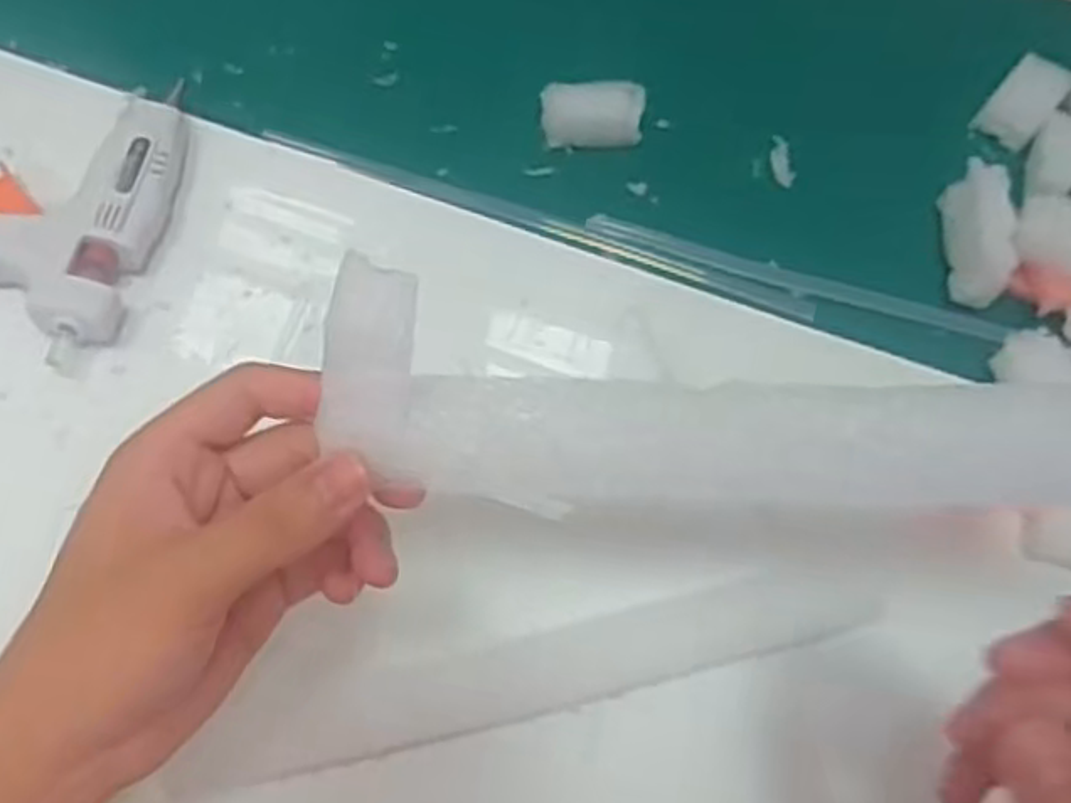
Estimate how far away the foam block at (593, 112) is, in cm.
52.7
